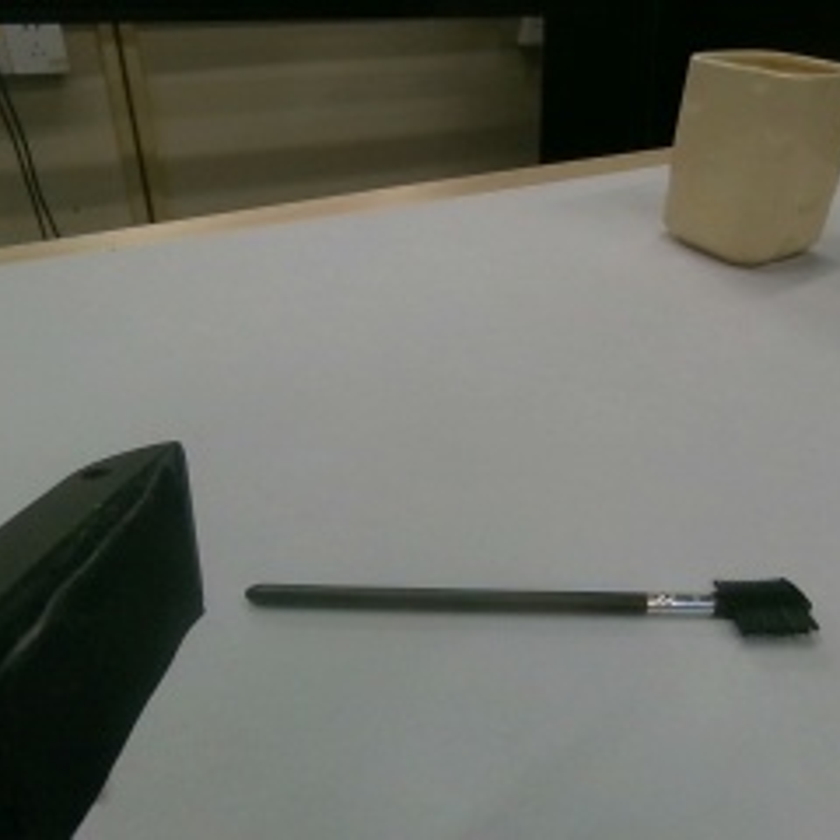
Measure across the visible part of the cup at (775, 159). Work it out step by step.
True size ~ 9.5 cm
Endpoints: (677, 139), (838, 173)
Size in the image = sqrt((838 - 677)**2 + (173 - 139)**2) = 165 px
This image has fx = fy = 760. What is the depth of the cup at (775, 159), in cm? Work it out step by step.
Distance = focal length * true size / size in the image = 760 * 9.5 / 165 = 43.8 cm
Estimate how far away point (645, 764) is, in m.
0.183
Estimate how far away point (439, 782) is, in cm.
17.7
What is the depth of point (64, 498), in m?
0.077
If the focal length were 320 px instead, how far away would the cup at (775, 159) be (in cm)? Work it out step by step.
Distance = focal length * true size / size in the image = 320 * 9.5 / 165 = 18.4 cm
